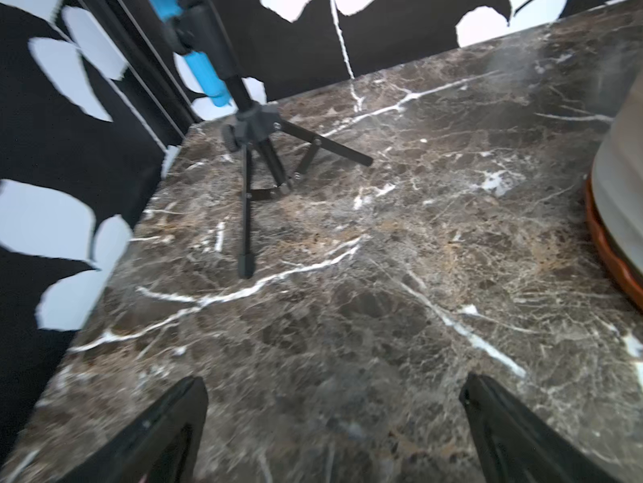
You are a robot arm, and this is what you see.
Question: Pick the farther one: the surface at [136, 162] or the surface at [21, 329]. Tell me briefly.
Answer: The farther one is the surface at [136, 162].

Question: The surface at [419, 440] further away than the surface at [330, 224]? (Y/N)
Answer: N

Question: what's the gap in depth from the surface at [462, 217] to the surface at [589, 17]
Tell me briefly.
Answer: The gap is 9.4 cm.

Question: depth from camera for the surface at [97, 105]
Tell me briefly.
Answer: Roughly 36.2 cm.

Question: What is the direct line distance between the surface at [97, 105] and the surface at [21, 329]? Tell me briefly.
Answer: It comes to 26.0 cm.

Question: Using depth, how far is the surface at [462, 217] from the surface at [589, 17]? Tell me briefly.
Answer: ~33.3 cm

